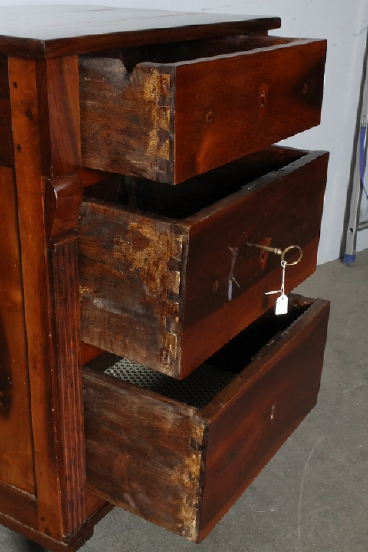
[INFO] viewer distance to the brass key (feet): 5
[INFO] the string on price tag observed depth (feet): 5
[INFO] pixel 289,179 z distance from camera (feet): 5
[INFO] pixel 189,304 z-depth (feet): 4
[INFO] camera depth of pixel 106,309 (feet): 5
[INFO] camera range to pixel 42,349 (feet): 5
